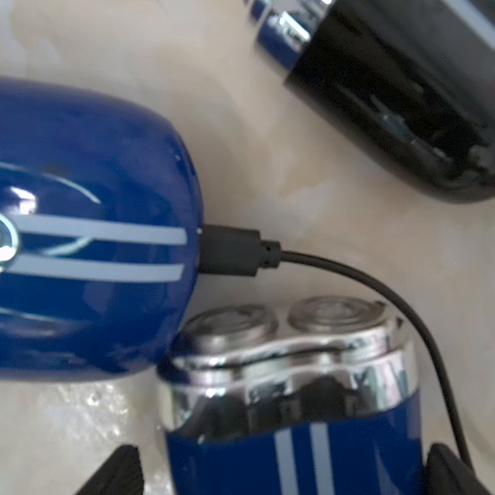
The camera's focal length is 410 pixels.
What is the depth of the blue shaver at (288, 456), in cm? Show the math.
Real size ≈ 4.9 cm
Edges: (170, 463), (421, 449)
Size in pixels = sqrt((421 - 170)^2 + (463 - 449)^2) = 251 px
Depth = focal length * real size / size in pixels = 410 * 4.9 / 251 = 8.0 cm
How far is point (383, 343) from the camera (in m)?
0.078
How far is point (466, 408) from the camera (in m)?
0.114
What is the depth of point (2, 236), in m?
0.066
